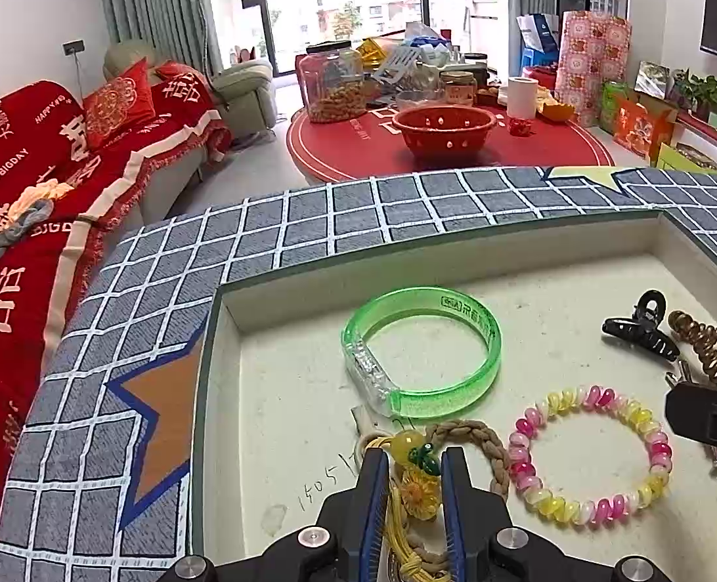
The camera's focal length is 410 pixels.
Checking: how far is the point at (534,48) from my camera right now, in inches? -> 94.5 in
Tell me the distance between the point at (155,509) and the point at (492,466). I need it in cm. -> 15.3 cm
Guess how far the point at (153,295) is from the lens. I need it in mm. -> 287 mm
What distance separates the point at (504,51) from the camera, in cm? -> 287.0 cm
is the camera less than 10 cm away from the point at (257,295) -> no
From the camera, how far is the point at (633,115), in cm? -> 169.9 cm
